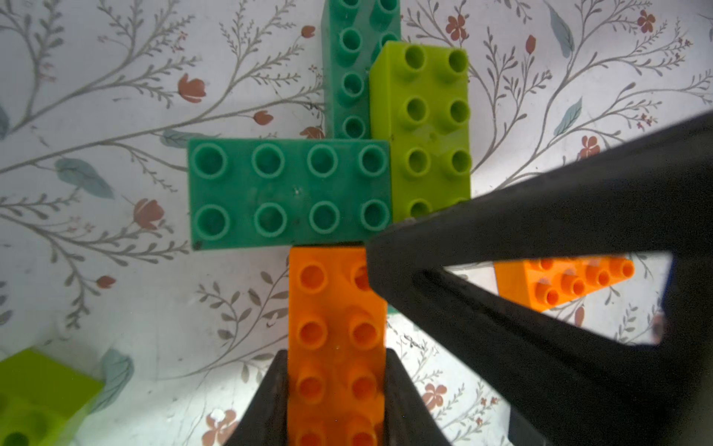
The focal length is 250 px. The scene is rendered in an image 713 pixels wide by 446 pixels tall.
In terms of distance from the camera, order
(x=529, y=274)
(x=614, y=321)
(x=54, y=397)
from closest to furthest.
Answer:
(x=54, y=397), (x=529, y=274), (x=614, y=321)

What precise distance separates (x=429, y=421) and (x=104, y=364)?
0.399 ft

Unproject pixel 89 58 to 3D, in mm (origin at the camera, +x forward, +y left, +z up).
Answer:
(97, 98, 60)

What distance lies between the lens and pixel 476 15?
5.12 inches

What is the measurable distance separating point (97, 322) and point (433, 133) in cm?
14.3

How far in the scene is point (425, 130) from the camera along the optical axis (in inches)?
3.18

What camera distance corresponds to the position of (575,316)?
5.99 inches

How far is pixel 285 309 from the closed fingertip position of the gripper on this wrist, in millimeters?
31

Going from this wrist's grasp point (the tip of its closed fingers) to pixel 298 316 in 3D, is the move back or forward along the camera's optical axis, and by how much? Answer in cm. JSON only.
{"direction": "back", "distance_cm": 2.4}

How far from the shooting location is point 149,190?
0.332 ft

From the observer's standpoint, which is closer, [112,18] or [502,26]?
[112,18]

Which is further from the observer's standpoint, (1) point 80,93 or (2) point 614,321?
(2) point 614,321

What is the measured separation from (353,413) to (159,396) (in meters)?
0.085

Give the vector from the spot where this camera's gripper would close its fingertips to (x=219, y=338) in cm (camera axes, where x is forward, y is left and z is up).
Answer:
(1.0, 5.1, 0.4)

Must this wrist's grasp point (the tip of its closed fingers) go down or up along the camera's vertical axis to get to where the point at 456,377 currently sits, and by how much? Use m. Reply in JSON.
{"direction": "down", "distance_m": 0.028}

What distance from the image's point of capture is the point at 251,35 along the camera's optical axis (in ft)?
0.355

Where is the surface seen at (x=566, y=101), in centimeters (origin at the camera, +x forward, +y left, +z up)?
(14.1, -12.9, 6.3)

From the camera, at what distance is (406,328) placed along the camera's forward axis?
0.126 meters

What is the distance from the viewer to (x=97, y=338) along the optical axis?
0.098 m

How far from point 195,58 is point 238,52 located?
17 millimetres

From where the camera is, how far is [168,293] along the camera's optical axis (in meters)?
0.102

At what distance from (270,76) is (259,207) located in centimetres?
6.9

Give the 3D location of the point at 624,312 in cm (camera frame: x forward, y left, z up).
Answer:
(16.0, -18.4, -5.5)

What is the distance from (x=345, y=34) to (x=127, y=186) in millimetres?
101

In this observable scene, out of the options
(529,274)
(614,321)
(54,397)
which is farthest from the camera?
(614,321)

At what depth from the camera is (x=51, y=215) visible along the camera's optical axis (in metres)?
0.095
